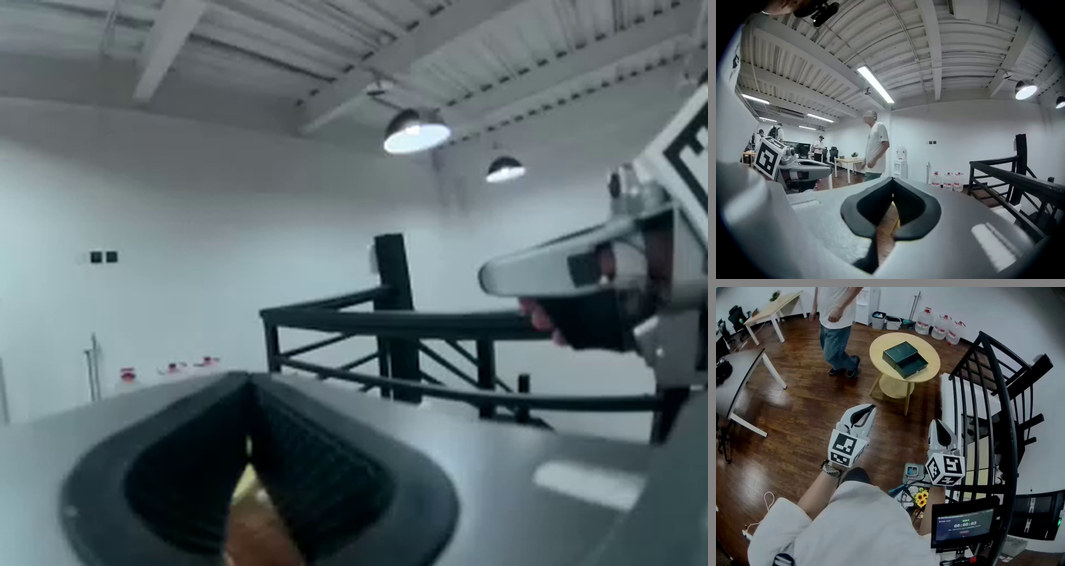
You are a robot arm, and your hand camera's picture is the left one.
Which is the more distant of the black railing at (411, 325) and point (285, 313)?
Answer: point (285, 313)
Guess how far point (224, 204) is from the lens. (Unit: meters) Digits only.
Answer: 2.55
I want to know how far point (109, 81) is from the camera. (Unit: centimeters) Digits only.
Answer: 167
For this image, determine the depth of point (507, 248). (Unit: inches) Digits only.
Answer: 218
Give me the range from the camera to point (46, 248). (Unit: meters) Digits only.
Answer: 1.49
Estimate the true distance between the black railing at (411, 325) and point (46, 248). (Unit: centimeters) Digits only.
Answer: 220
